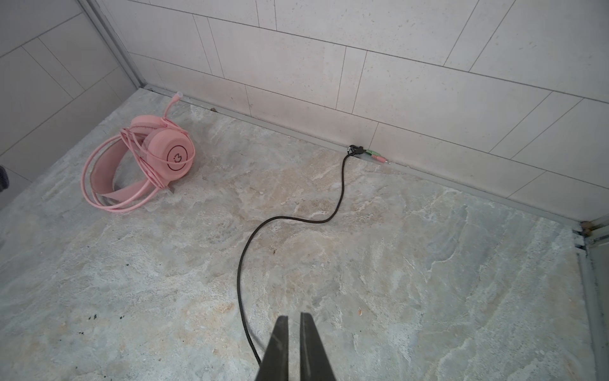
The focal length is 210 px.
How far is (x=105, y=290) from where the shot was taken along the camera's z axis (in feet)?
1.265

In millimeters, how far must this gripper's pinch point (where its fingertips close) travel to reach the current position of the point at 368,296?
319

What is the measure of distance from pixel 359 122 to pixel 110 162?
56.1cm

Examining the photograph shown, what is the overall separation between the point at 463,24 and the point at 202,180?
51.5 centimetres

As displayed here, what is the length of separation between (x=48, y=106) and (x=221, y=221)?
1.756 ft

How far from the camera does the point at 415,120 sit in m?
0.426

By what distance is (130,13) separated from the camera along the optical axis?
511 millimetres

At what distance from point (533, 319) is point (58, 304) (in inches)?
31.85

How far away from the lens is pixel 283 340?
0.253ft

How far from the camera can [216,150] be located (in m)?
0.530

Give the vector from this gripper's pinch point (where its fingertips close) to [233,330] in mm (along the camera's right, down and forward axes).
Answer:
(-97, 141, 258)

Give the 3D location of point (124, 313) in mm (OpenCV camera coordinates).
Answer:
(-290, 173, 368)

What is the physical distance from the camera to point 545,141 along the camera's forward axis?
35.9 centimetres

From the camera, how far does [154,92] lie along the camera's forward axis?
2.094ft

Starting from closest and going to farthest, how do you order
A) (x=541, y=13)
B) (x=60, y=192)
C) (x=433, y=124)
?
1. (x=541, y=13)
2. (x=433, y=124)
3. (x=60, y=192)

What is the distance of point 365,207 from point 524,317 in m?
0.299

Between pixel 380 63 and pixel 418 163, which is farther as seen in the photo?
pixel 418 163

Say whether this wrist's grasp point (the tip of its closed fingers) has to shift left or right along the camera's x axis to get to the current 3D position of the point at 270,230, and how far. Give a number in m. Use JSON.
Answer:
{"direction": "left", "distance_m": 0.045}

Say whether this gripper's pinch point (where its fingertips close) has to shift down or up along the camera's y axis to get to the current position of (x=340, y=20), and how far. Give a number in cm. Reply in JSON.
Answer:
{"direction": "up", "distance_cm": 33.3}

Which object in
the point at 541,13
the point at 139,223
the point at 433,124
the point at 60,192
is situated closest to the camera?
the point at 541,13

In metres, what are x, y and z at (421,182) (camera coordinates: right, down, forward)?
(0.283, -0.047, 0.472)

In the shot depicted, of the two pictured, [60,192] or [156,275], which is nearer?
[156,275]

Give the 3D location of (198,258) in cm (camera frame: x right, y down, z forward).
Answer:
(-18.1, 9.5, 40.8)

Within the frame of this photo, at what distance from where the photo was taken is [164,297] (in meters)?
0.379

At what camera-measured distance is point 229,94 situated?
0.582 metres

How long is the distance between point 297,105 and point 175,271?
1.398 ft

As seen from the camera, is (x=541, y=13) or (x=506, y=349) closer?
(x=541, y=13)
